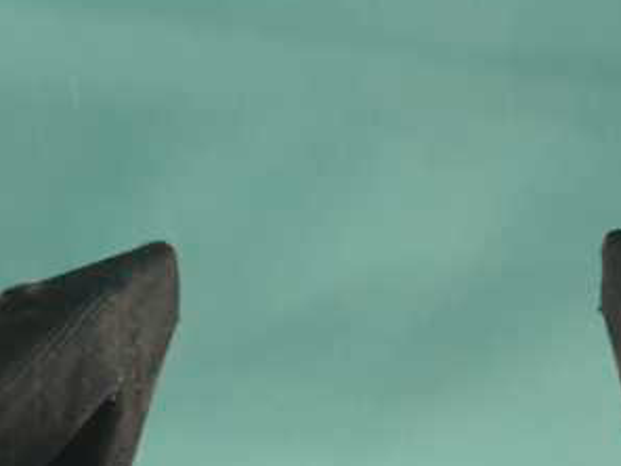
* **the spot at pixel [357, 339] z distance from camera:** 40.1 centimeters
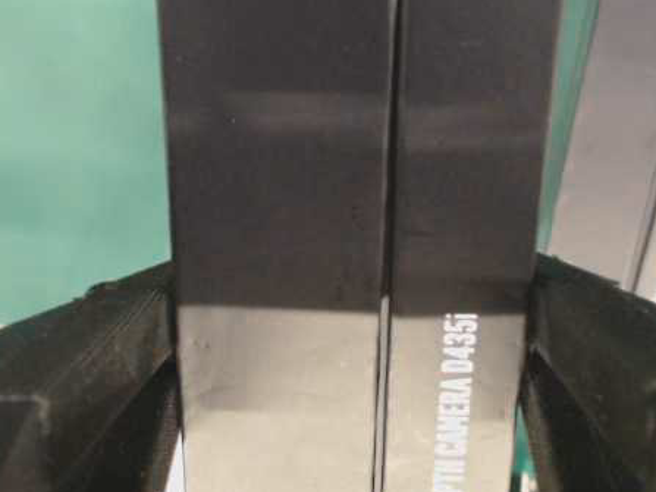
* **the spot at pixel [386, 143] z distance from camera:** 11.6 centimeters
